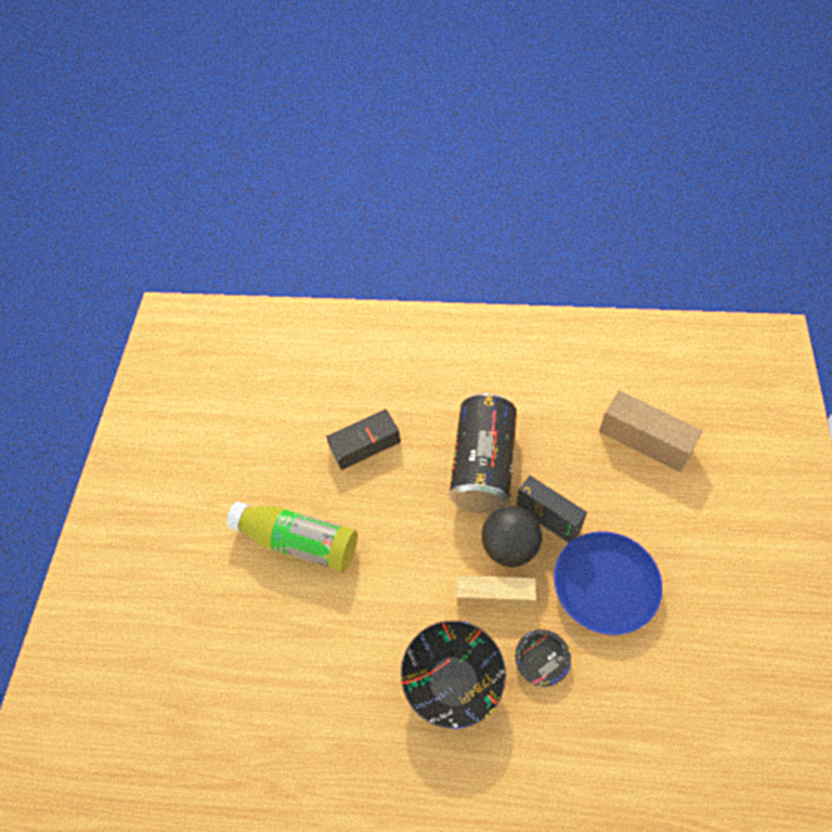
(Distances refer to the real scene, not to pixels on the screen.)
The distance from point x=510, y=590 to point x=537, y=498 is 100 mm.
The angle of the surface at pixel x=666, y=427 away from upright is 90 deg.
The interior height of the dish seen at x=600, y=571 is 13 mm.
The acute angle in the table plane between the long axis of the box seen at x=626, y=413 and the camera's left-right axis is 33 deg.
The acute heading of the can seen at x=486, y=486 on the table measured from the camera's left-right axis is 82 deg.
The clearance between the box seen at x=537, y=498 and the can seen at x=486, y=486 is 8 mm.
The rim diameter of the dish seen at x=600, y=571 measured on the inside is 105 mm.
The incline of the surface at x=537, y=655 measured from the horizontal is 0 deg.
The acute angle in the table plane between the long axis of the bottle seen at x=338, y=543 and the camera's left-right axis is 19 deg.
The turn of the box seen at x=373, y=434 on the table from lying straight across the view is 27 deg.
